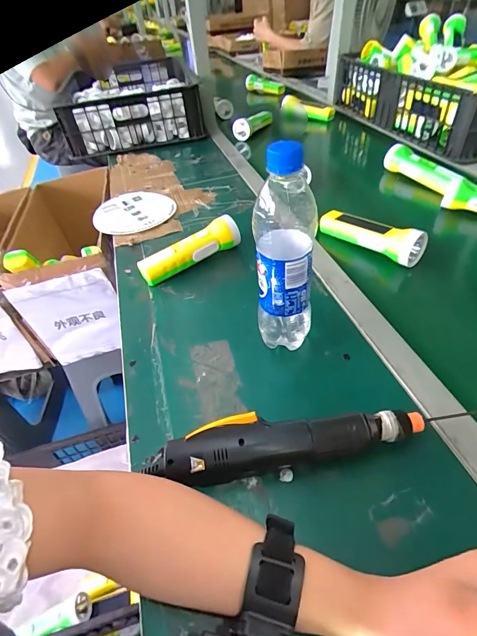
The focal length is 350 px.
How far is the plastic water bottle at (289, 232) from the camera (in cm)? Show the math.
Edge pixels: (284, 140), (284, 347)
Actual size ≈ 22.2 cm
Apparent size = 347 - 140 = 207 px
Distance = focal length × actual size / apparent size = 350 × 22.2 / 207 = 37.5 cm
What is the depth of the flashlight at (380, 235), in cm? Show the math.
Edge pixels: (320, 218), (424, 253)
Actual size ≈ 17.8 cm
Apparent size = √((424 - 320)² + (253 - 218)²) = 110 px
Distance = focal length × actual size / apparent size = 350 × 17.8 / 110 = 56.6 cm
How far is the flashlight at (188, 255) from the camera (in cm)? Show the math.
Edge pixels: (140, 274), (237, 226)
Actual size ≈ 17.5 cm
Apparent size = √((237 - 140)² + (274 - 226)²) = 108 px
Distance = focal length × actual size / apparent size = 350 × 17.5 / 108 = 56.7 cm
